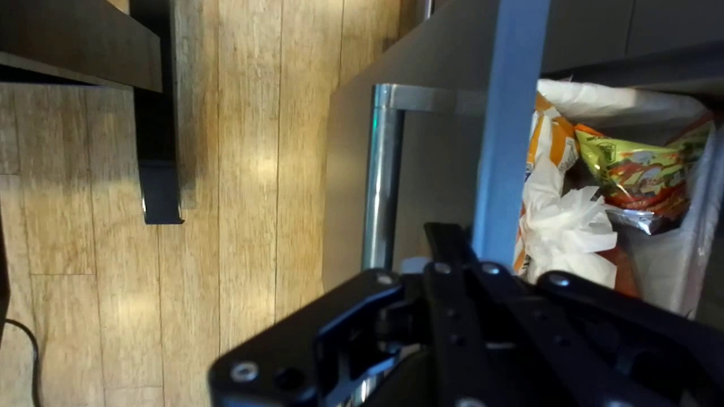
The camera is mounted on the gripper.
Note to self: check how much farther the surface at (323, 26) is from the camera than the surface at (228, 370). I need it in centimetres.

Roughly 87.4 centimetres.

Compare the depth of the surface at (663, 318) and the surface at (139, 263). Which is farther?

The surface at (139, 263).

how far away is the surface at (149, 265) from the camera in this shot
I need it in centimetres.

Roughly 98.1 centimetres.

